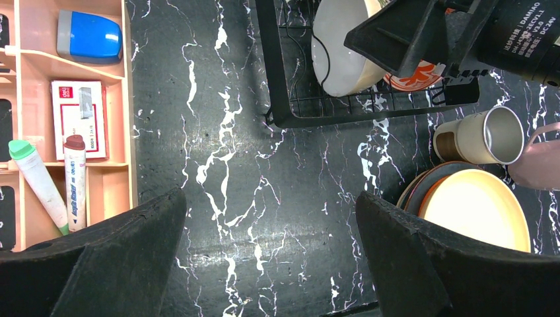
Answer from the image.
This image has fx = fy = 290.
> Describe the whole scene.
A black surface with white marble-like veins holds a peach-colored organizer tray on the left, containing markers and other small items. At the upper right, a black gripper reaches over a black rack holding a white plate, with cups and a stack of round dishes nearby. Two more dark gripper fingers show at the bottom of the view.
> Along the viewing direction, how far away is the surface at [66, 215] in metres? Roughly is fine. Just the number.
0.23
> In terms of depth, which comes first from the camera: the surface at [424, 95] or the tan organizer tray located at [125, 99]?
tan organizer tray located at [125, 99]
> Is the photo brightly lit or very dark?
Brightly lit
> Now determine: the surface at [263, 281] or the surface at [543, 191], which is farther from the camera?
surface at [543, 191]
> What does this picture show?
A dark, marble-patterned tabletop seen from above, with an organizer tray of small items on the left and a black rack, dishes and cups on the right.
